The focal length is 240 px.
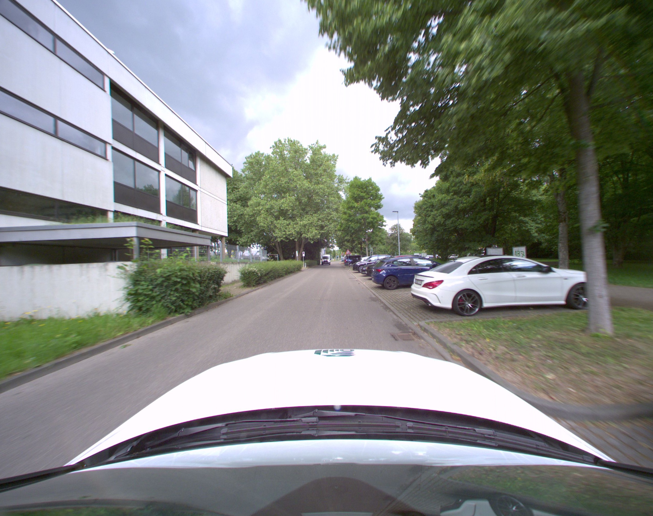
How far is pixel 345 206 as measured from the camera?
29.1m

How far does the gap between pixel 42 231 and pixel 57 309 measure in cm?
201

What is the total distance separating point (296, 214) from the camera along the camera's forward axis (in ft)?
123

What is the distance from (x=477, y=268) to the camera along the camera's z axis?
601cm

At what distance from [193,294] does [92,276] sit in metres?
2.35

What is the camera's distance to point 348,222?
1204 inches

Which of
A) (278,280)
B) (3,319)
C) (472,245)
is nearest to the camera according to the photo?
(3,319)

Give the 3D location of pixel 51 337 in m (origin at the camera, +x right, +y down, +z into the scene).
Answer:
(-4.66, 1.33, 4.07)

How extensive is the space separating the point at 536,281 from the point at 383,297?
448 cm

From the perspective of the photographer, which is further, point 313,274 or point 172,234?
point 313,274

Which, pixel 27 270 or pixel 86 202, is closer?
pixel 27 270

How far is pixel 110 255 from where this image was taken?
9.83 meters

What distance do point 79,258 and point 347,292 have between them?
10.0 meters

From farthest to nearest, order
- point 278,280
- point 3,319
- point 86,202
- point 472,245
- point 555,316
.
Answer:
point 472,245 > point 278,280 > point 86,202 > point 3,319 > point 555,316

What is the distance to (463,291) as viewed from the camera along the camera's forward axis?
5.92 meters

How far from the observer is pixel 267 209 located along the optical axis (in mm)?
40003

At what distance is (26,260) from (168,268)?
491 cm

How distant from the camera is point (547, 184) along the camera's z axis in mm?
9351

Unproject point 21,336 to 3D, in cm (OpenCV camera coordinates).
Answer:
(-469, 119, 370)

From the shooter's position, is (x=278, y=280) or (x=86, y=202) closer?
(x=86, y=202)

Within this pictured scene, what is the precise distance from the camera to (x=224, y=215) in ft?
69.7

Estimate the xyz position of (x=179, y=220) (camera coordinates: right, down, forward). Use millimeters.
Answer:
(-9259, -2188, 14916)

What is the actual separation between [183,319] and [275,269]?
10.1 meters
